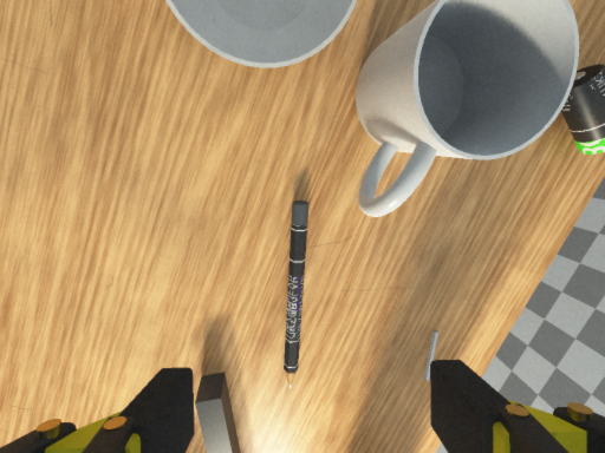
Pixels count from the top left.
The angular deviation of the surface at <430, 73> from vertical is 90 deg.
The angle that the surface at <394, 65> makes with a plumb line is 0 deg.
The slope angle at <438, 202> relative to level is 0 deg.
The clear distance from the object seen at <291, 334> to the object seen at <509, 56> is 33 mm.
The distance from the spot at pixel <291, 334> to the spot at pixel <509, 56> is 207 mm.
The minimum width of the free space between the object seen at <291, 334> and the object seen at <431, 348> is 107 mm.
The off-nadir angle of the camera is 17 deg.
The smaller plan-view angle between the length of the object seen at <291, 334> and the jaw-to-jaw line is 86 deg.
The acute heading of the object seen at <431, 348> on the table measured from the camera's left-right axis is 87 deg.
